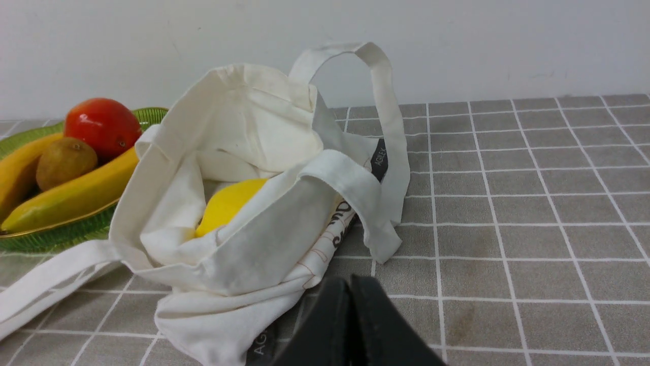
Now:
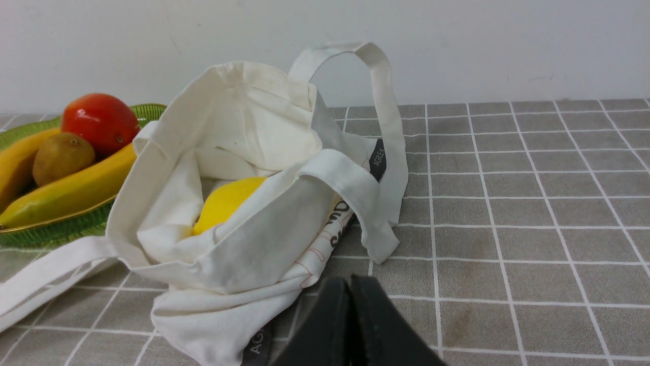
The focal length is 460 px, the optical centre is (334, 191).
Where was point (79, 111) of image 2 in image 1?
[81, 115]
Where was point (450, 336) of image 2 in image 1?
[453, 335]
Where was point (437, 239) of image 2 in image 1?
[440, 238]
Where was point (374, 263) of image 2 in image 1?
[377, 263]
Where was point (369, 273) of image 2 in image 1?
[372, 273]
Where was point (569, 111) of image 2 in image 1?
[570, 108]
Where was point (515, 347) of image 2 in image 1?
[518, 345]
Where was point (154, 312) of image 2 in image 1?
[158, 314]
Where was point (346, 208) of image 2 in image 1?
[348, 208]
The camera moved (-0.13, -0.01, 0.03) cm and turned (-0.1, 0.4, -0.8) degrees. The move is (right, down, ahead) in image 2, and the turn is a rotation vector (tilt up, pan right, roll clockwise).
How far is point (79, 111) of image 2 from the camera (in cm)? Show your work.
Same point in image 1: (81, 115)
Lens distortion: small
Corrected for the turn = (81, 115) rotated by (0.1, -0.4, 0.8) degrees = (78, 110)
Parallax in x = 78 - 79 = -1 px, too small to triangulate
Estimated depth ≈ 47.9 cm
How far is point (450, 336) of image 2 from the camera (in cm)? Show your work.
Same point in image 1: (453, 335)
Lens distortion: small
Corrected for the turn = (453, 335) rotated by (0.1, -0.4, 0.8) degrees = (448, 335)
Parallax in x = 448 - 450 = -2 px, too small to triangulate
Estimated depth ≈ 29.5 cm
